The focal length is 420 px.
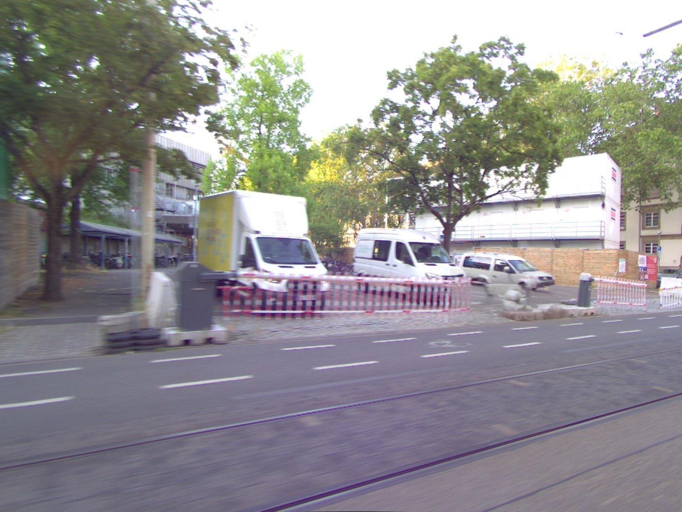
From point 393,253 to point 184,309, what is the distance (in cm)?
923

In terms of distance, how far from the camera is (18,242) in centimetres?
1200

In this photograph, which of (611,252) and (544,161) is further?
(611,252)

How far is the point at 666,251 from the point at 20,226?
5270 cm

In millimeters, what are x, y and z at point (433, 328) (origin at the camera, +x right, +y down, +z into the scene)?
(1921, 1450, 8635)

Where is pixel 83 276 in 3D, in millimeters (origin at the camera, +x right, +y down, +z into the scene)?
(-10158, 772, 16981)

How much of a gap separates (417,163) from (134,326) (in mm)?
13148

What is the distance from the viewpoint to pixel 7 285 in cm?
1068

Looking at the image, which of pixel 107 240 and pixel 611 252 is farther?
pixel 107 240

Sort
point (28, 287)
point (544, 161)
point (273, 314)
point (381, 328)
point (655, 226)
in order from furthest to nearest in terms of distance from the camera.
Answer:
point (655, 226) → point (544, 161) → point (28, 287) → point (273, 314) → point (381, 328)

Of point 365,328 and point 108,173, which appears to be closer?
point 365,328

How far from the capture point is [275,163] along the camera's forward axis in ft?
84.0

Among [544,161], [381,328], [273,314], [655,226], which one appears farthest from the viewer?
[655,226]

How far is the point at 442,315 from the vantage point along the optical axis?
10.9 m

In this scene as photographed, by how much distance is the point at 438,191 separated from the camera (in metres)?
19.2

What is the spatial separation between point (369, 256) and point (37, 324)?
36.4 feet

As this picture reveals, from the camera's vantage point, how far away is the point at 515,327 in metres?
9.04

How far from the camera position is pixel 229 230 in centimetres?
1247

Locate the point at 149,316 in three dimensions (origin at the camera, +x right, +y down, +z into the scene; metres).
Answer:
(-4.00, 1.21, 8.93)

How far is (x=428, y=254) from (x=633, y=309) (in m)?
6.65

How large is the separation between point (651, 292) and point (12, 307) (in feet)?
77.7

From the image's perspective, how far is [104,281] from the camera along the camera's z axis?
50.7 feet

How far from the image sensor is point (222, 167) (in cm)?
2589
